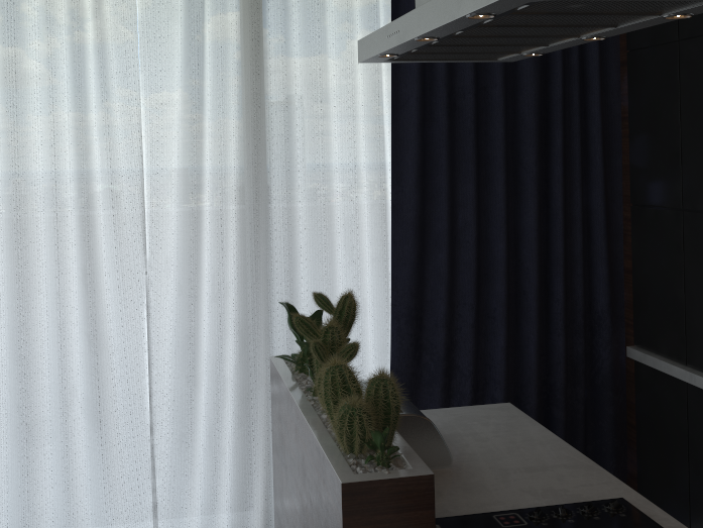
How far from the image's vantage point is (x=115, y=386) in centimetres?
334

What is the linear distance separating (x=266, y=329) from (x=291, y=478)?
3.77 feet

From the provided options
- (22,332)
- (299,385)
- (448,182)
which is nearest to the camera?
(299,385)

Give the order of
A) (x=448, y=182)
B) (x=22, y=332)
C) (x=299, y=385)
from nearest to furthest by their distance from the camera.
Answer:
1. (x=299, y=385)
2. (x=22, y=332)
3. (x=448, y=182)

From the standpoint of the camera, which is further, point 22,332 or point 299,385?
point 22,332

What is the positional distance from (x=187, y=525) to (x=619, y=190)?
6.95 feet

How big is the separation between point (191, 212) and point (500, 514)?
5.50 feet

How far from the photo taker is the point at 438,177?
3.42 m

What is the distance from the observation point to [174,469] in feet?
11.2

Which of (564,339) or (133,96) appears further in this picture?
(564,339)

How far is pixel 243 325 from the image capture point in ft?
11.1

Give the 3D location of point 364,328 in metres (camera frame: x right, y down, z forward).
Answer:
(0.05, 0.24, 3.49)

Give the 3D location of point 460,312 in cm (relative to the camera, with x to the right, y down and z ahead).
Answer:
(42, 18, 352)

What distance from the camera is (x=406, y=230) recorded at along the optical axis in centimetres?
341

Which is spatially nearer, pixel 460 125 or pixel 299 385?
pixel 299 385

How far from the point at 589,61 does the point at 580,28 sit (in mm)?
1806

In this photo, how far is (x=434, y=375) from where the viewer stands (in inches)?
138

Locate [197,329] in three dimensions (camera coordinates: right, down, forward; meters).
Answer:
(-0.57, 0.24, 3.32)

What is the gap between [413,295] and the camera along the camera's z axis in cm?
345

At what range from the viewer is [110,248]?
3.26 m

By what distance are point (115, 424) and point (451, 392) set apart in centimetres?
128

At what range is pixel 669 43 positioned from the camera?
3.18 meters

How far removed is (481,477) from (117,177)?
5.67ft
